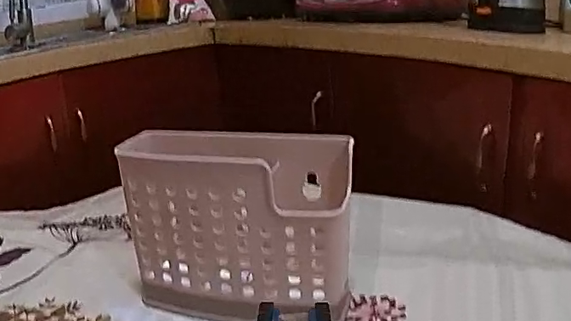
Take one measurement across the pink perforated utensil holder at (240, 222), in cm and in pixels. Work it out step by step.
True span ~ 15.6 cm
Edges: (230, 320), (234, 133)
Apparent span = sqrt((234 - 230)**2 + (320 - 133)**2) = 187 px
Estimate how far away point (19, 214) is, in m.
0.69
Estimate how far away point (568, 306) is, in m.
0.42
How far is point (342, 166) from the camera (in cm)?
40.9
